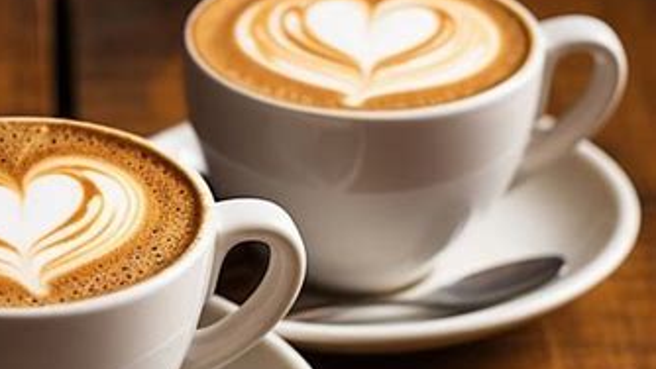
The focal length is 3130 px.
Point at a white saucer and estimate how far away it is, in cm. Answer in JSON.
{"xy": [505, 232], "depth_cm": 91.8}
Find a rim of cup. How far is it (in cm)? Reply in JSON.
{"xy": [20, 311], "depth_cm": 72.5}
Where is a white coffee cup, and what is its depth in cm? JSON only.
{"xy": [46, 360], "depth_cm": 73.2}
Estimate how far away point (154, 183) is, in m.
0.78
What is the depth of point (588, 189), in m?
0.93
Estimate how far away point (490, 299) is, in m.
0.87
